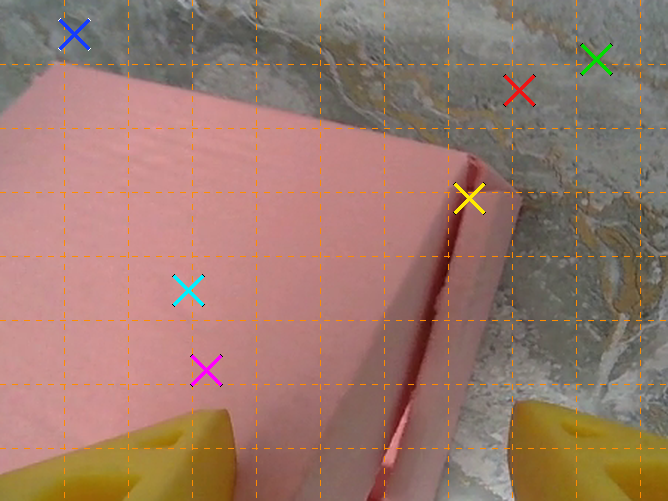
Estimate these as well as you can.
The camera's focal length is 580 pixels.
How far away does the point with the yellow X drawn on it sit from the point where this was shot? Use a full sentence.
In camera coordinates, the point with the yellow X drawn on it has a depth of 121 mm.
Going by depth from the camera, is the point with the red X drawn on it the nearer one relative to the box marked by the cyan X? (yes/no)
No.
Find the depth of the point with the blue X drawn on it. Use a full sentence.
The point with the blue X drawn on it has a depth from the camera of 242 mm.
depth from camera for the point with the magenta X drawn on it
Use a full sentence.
The range from the camera to the point with the magenta X drawn on it is 115 mm.
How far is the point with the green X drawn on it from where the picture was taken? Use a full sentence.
From the lens, the point with the green X drawn on it is about 144 mm away.
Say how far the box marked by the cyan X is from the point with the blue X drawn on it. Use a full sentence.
The vector from the box marked by the cyan X to the point with the blue X drawn on it has a length of 172 mm.
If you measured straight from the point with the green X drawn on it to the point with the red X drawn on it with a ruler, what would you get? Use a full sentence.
Straight-line distance, the point with the green X drawn on it to the point with the red X drawn on it: 21 mm.
